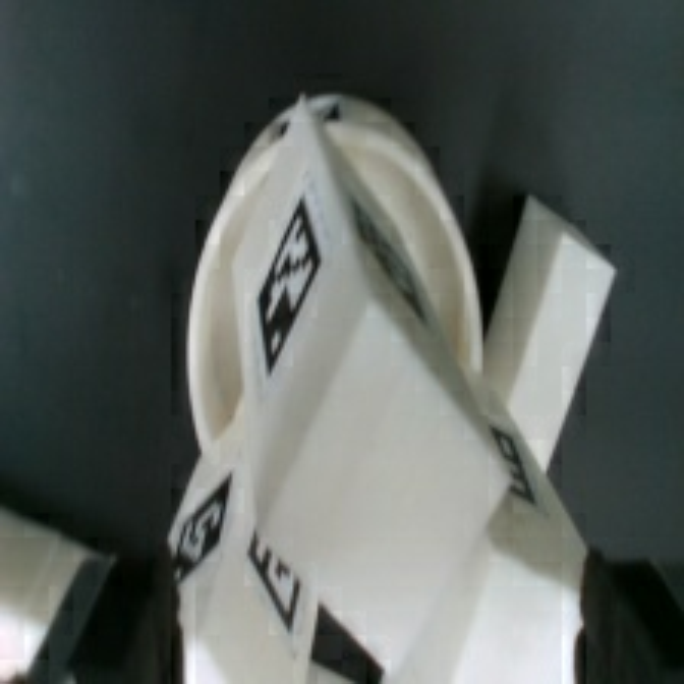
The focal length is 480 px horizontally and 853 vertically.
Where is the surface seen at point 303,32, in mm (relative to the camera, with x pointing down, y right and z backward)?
(-61, -15, -172)

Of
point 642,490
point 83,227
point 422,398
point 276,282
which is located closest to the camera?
point 422,398

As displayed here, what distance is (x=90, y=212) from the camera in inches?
7.18

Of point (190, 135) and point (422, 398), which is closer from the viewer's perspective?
point (422, 398)

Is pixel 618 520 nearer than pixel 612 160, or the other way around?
pixel 612 160

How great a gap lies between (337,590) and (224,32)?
0.123m

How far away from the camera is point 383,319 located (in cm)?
8.6

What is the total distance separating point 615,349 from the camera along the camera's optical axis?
203 millimetres

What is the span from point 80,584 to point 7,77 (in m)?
0.146

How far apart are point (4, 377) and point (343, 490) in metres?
0.171

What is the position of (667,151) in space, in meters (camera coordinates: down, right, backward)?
(-0.040, 0.123, -0.186)

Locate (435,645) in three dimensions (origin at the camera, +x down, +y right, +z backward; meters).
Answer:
(0.044, 0.023, -0.124)

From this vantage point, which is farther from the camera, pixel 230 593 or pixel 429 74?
pixel 429 74

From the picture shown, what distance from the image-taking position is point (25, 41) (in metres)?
0.169

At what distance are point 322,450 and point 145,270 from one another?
125 millimetres

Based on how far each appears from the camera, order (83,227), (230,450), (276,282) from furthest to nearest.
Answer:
(83,227), (230,450), (276,282)

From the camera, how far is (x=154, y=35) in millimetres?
170

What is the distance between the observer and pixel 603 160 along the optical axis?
0.186 m

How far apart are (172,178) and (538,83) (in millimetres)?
138

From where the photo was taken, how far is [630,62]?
178 millimetres

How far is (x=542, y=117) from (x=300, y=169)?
105mm

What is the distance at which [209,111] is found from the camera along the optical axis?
17.6 cm

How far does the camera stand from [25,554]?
0.653 feet
